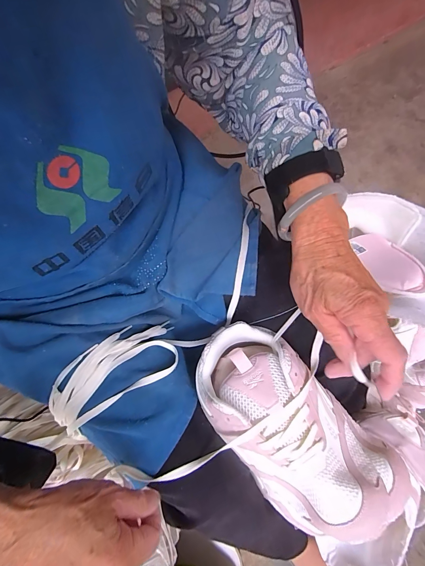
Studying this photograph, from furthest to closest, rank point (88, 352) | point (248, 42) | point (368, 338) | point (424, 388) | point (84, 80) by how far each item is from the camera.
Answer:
point (424, 388), point (88, 352), point (248, 42), point (368, 338), point (84, 80)

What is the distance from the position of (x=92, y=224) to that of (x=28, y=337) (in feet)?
0.477

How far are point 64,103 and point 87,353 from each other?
24.4 centimetres

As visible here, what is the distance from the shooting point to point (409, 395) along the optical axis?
0.503 meters

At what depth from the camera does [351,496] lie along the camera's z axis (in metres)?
0.274

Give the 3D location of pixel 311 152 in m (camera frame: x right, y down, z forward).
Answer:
(0.082, -0.108, 0.242)

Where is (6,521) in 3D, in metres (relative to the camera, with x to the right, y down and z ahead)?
(-0.135, 0.156, 0.191)

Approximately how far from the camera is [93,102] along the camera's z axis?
0.212 metres

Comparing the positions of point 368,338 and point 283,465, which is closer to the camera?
point 368,338

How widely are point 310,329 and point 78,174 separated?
0.924 ft

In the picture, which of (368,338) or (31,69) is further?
(368,338)

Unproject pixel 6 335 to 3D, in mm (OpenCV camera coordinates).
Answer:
(-214, 55, 305)

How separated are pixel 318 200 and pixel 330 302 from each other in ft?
0.279

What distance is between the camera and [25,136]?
7.67 inches

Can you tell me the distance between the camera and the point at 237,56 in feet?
0.851

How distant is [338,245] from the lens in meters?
0.240

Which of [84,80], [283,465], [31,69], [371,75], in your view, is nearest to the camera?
[31,69]

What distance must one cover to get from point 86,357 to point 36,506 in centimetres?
14.7

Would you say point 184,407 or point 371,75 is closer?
point 184,407

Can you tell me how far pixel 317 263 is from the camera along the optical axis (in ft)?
0.776

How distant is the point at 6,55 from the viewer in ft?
0.532

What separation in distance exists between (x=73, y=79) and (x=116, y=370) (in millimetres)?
271

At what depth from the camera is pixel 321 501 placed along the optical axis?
28.1cm
